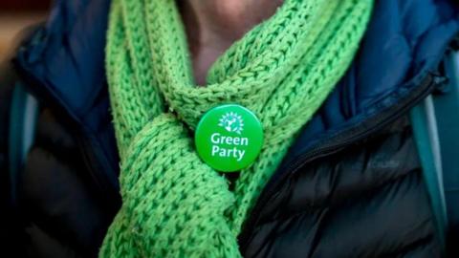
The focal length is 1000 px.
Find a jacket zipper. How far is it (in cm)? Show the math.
Pixel: (336, 148)
Opposite edges: (238, 238), (437, 75)
Apparent size = √((437 - 238)² + (238 - 75)²) = 257 px
Physical size ≈ 14.2 cm
Depth = focal length × physical size / apparent size = 1000 × 14.2 / 257 = 55.3 cm
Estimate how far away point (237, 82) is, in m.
0.554
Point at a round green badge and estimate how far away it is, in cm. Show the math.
Pixel: (229, 138)
Opposite edges: (199, 155), (259, 120)
Apparent size = √((259 - 199)² + (155 - 120)²) = 69 px
Physical size ≈ 3.9 cm
Depth = focal length × physical size / apparent size = 1000 × 3.9 / 69 = 56.5 cm
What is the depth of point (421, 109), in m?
0.560
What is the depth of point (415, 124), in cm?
56.0
